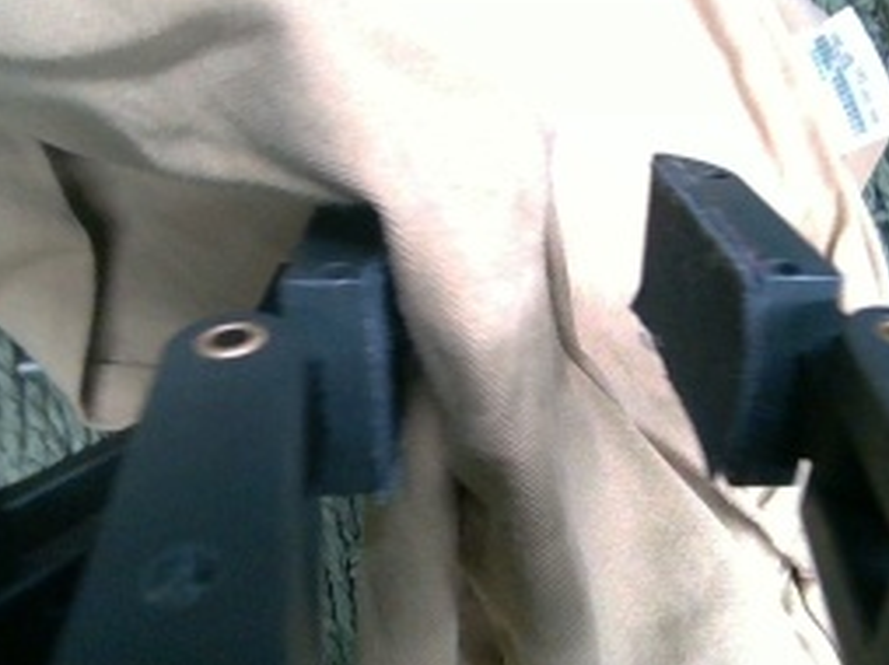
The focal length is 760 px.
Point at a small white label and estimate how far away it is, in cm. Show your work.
Location: (848, 71)
Endpoints: (828, 18), (884, 138)
Size in pixels = sqrt((884 - 828)^2 + (138 - 18)^2) = 132 px
Real size ≈ 3.2 cm
Depth = focal length * real size / size in pixels = 760 * 3.2 / 132 = 18.4 cm
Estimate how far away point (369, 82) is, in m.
0.092
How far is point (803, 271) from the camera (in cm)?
7.8
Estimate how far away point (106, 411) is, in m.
0.131
